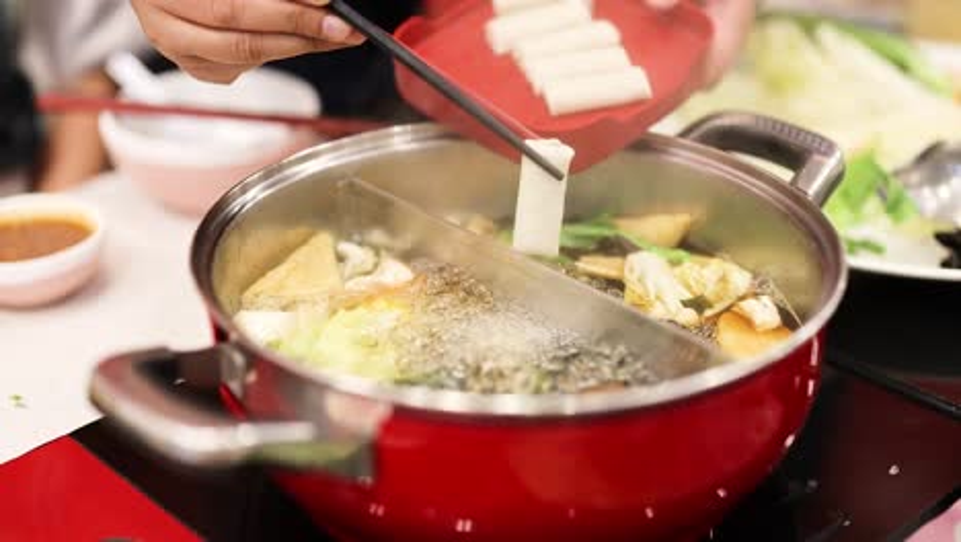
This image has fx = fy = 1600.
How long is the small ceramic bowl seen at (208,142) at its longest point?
11.8 cm.
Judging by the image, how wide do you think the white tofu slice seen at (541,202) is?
It measures about 2.1 cm.
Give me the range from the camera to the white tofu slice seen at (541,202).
Roughly 71.8 cm.
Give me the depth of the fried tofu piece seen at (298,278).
The depth is 73.0 cm.
